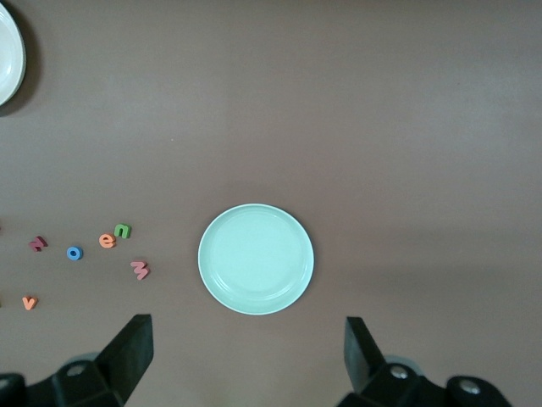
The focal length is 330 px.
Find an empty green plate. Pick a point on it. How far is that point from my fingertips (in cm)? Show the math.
Where the fingertips would meet: pixel (251, 324), depth ≈ 16.4 cm
Empty green plate: pixel (257, 259), depth ≈ 58.0 cm
Forward = object depth - fingertip depth = 58.0 - 16.4 = 41.6 cm
Right of the fingertips ≈ -1.8 cm
Down from the fingertips ≈ 3.6 cm
Straight-line distance = √(forward² + right² + down²) = √(41.6² + (-1.8)² + 3.6²) = 41.8 cm
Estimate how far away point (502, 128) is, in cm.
52.9
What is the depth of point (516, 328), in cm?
57.7
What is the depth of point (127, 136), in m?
0.564
